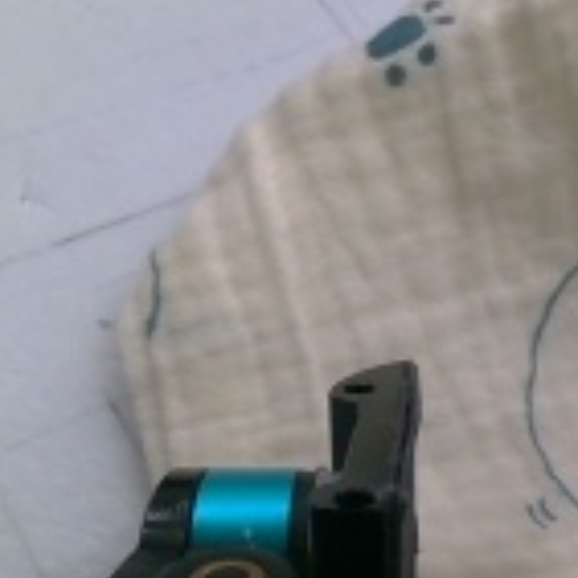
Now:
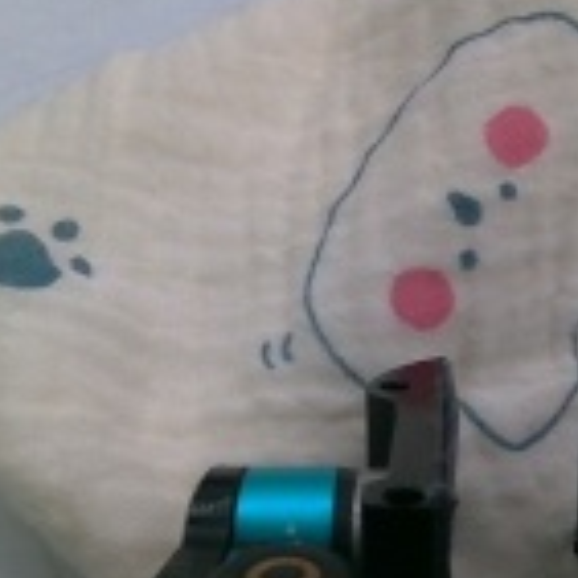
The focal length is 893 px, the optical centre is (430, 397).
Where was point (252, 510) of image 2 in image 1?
[209, 513]
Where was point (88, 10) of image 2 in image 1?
[57, 80]
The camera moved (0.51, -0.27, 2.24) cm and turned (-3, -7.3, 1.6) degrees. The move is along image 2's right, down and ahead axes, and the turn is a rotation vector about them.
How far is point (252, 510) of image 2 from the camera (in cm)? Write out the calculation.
Match in image 1: (209, 513)
Lens distortion: small
Without the rotation = (209, 513) rotated by (3, 7.3, -1.6) degrees = (330, 468)
Disparity in x = 330 - 252 = 78 px
Pixels from centre = 330 - 430 = -100 px
Depth = (focal length · move right - pixels from centre · move ahead) / disparity = (893 · 0.51 - (-100) · 2.24) / 78 = (455.43 - (-224)) / 78 = 679.43 / 78 = 8.7 cm
